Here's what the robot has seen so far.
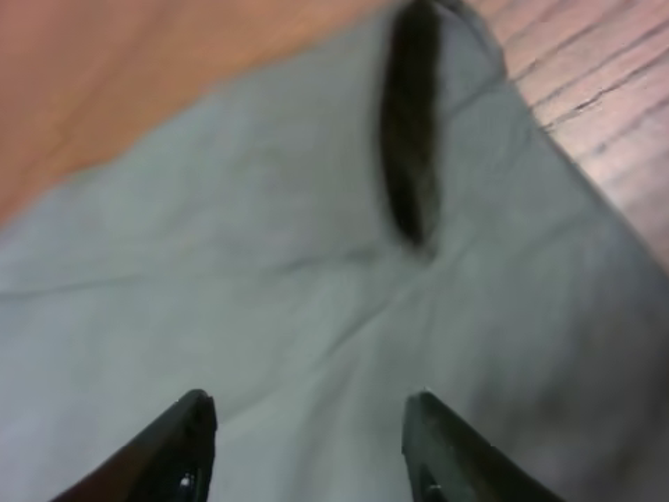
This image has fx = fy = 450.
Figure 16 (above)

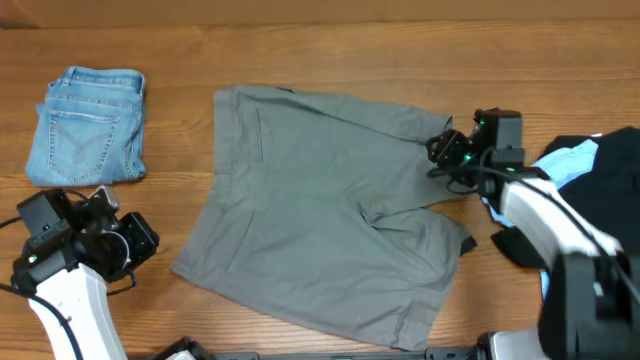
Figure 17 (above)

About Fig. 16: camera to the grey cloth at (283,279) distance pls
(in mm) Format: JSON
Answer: {"result_mm": 197}
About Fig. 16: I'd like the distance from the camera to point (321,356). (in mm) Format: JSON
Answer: {"result_mm": 187}
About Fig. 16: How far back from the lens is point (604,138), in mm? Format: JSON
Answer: {"result_mm": 137}
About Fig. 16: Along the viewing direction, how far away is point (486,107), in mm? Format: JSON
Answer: {"result_mm": 154}
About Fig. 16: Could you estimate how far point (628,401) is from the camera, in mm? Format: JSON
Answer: {"result_mm": 134}
